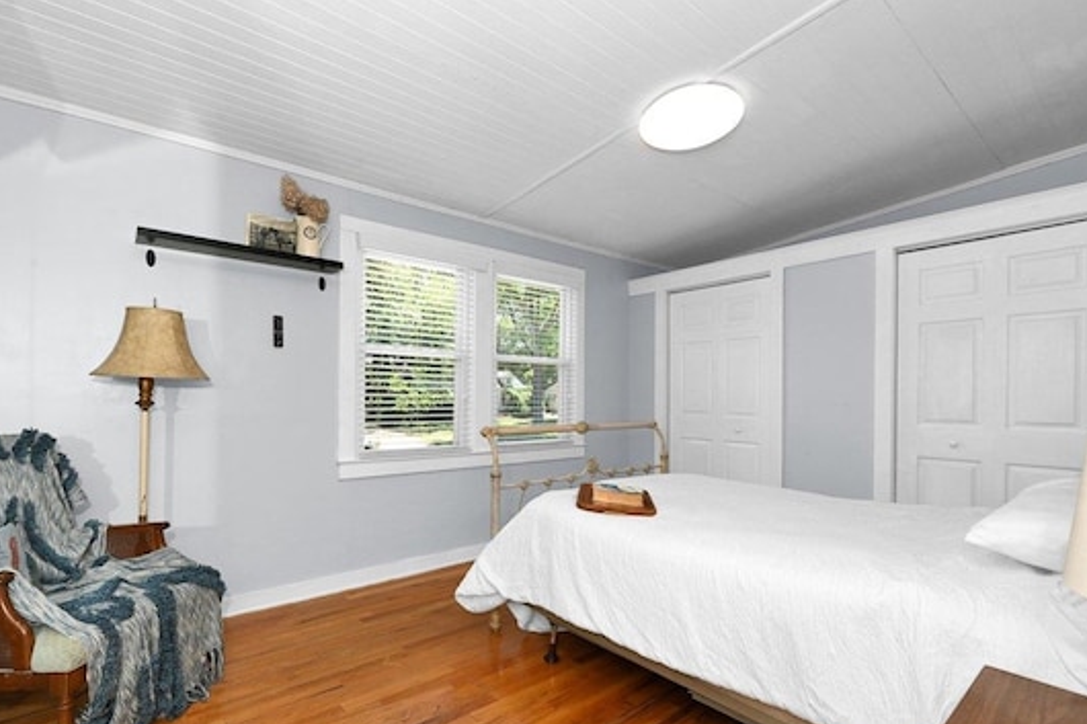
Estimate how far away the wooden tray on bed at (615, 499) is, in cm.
222.3
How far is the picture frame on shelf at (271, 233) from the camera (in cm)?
294.0
